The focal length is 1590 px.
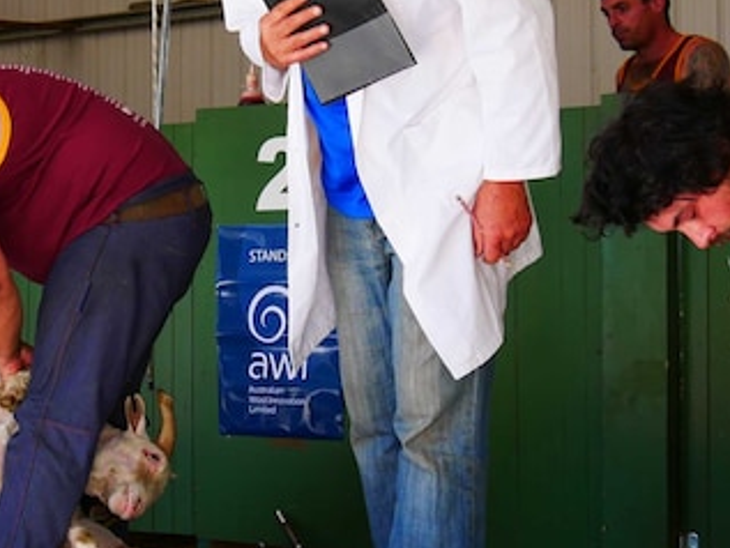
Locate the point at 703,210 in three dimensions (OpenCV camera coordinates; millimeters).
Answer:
(504, -98, 2471)

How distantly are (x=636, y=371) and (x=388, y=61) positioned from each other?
1.58 meters

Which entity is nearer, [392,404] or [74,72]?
[392,404]

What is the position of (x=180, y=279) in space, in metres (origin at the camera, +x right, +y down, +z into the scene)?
(-0.38, 0.01, 3.27)

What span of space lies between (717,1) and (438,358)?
8.29 metres

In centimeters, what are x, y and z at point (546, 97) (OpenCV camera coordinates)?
(32, -31, 282)

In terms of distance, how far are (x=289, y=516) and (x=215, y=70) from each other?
8166mm

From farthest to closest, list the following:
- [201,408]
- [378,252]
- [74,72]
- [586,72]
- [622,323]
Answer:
[74,72]
[586,72]
[201,408]
[622,323]
[378,252]

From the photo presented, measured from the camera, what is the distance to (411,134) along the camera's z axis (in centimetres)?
293

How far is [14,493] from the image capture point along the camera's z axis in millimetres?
3154

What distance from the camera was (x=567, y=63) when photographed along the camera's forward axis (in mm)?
11053

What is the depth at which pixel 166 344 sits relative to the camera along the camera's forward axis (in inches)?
199

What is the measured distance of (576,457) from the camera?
4.26 m

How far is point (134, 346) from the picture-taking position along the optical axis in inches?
126

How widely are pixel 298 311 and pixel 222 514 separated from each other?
188 cm

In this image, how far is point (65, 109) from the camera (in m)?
3.22

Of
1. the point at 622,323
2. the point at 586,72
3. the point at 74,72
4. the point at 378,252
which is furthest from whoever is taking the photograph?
the point at 74,72

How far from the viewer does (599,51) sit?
10833 millimetres

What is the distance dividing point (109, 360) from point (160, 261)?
0.74 ft

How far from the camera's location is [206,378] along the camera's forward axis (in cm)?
495

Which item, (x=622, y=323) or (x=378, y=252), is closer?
(x=378, y=252)

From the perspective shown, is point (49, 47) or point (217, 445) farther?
point (49, 47)

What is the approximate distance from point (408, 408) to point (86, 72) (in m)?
10.9
